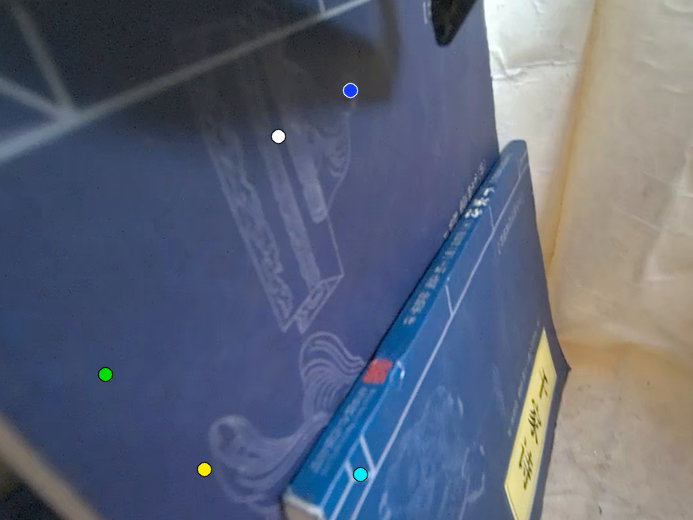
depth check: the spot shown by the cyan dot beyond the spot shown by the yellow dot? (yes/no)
Yes.

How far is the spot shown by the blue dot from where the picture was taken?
It's roughly 9.8 centimetres from the lens.

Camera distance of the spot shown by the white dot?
Looks like 8.0 centimetres.

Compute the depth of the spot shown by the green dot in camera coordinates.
Its depth is about 5.1 centimetres.

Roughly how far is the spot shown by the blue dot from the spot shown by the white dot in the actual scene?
It comes to 2.6 centimetres.

